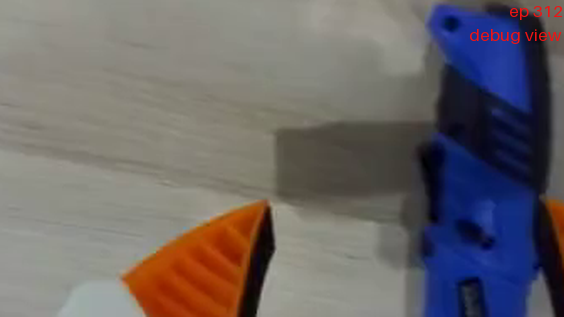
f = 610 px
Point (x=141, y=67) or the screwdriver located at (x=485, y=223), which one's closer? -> the screwdriver located at (x=485, y=223)
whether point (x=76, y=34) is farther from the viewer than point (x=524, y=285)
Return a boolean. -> true
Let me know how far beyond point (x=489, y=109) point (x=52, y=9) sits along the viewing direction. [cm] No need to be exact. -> ~6cm
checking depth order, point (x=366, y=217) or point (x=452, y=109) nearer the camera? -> point (x=452, y=109)
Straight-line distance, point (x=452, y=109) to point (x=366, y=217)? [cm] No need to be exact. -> ~8cm
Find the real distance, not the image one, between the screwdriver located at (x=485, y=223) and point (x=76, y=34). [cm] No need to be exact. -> ~19cm
